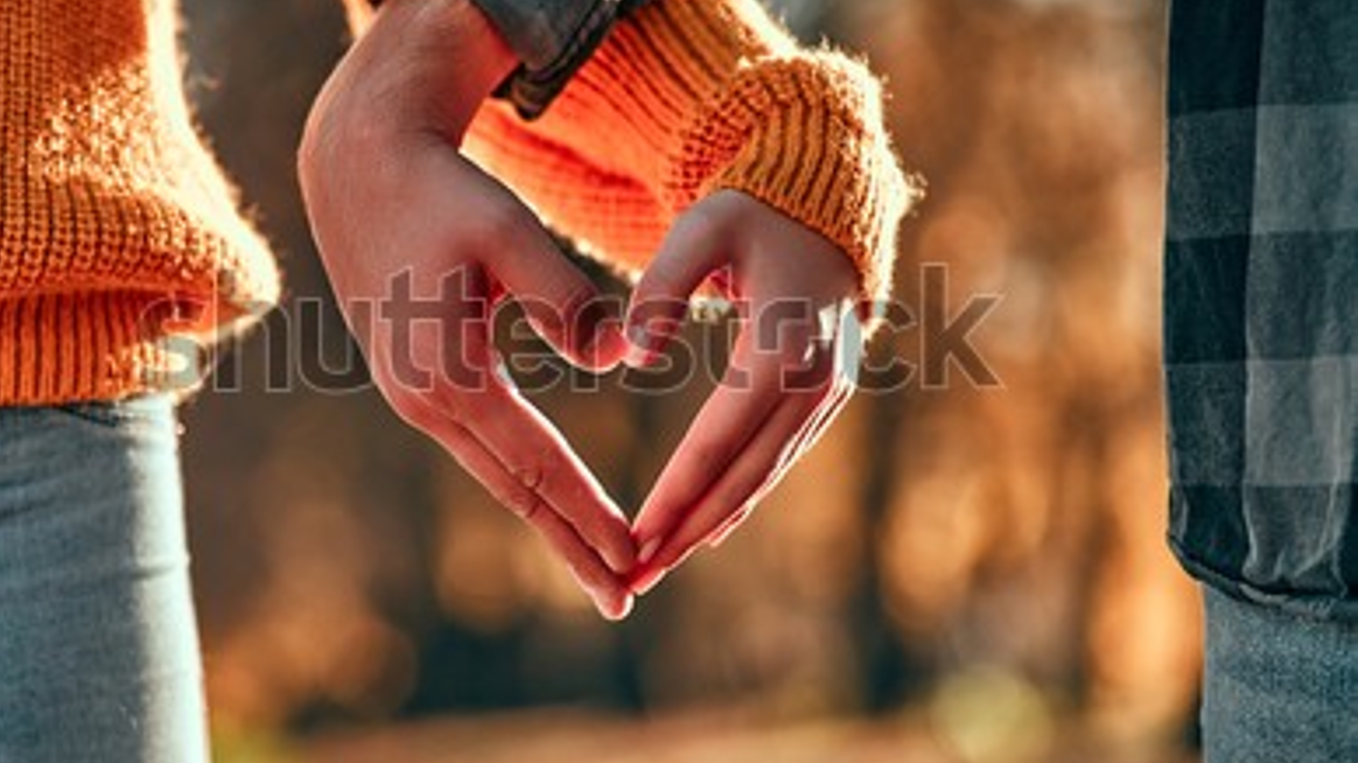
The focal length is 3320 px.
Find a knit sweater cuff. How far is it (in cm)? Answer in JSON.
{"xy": [810, 155], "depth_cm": 102.1}
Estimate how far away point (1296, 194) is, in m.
0.930
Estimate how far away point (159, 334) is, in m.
1.147
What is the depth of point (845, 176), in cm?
102.0
